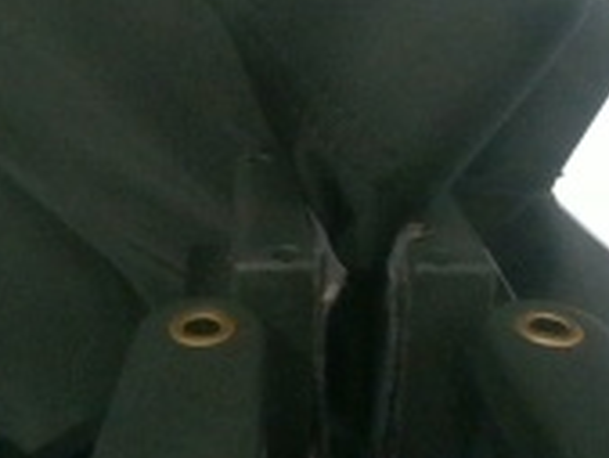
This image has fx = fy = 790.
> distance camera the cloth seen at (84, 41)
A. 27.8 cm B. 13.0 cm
B.
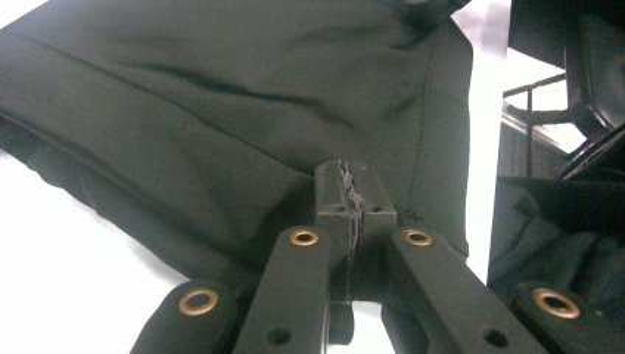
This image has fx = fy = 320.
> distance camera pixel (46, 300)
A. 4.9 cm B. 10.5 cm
B.
